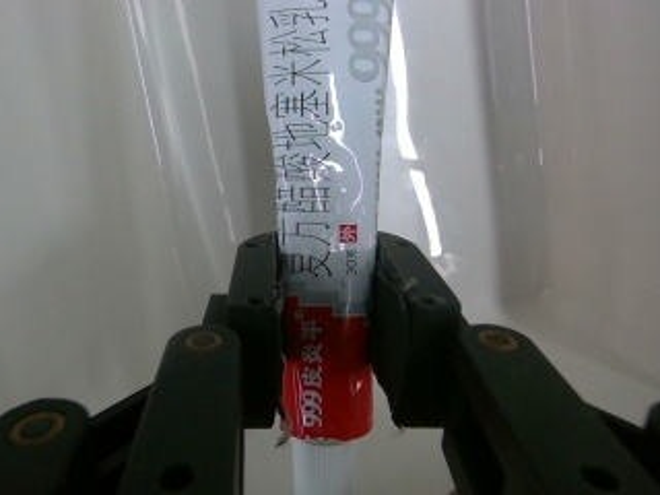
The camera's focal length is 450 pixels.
(1) From where the camera stands, is the spot at x=642, y=130 or the spot at x=351, y=376 closer?
Solution: I'd say the spot at x=351, y=376.
(2) Is distance camera to the spot at x=77, y=397 smaller than 9.1 cm? Write 1 for yes and 0 for no.
Solution: 0
(3) What's the depth of the spot at x=73, y=335 in this frame?
Solution: Estimated at 19.4 cm.
